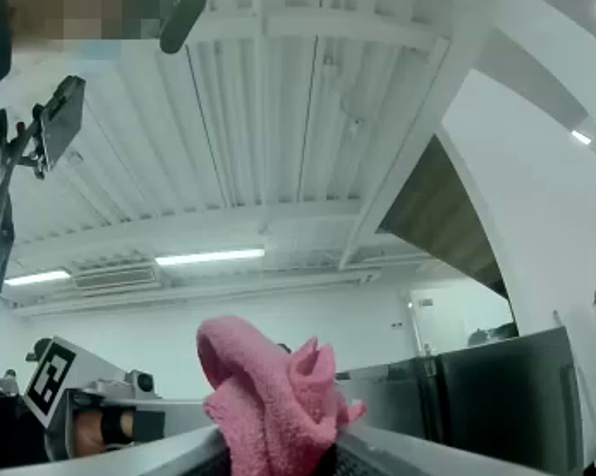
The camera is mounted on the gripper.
> How far is the point at 289,241 located from the point at 340,280 in meters?
Somewhere around 1.05 metres.
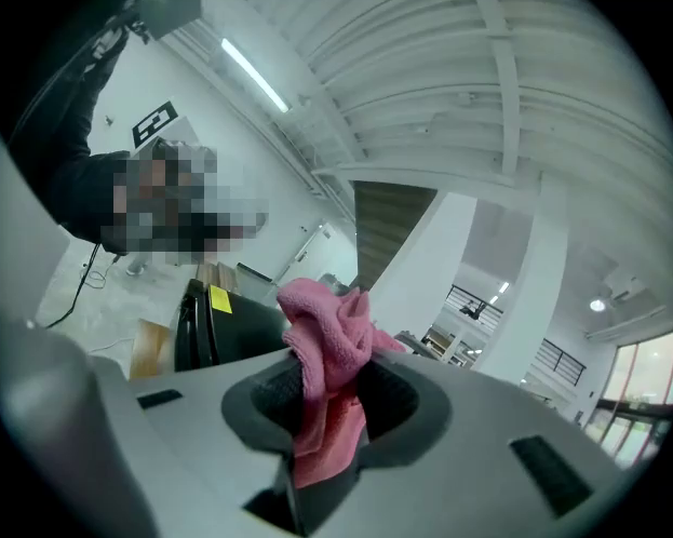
> How far is the point at 335,251 located from the point at 475,186 in meters?
Somewhere around 3.76 metres.
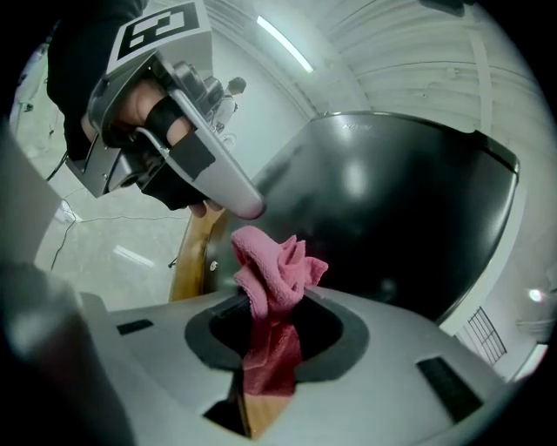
> How far is the point at 283,98 located from the point at 257,123 in meters?
Somewhere around 0.85 metres.
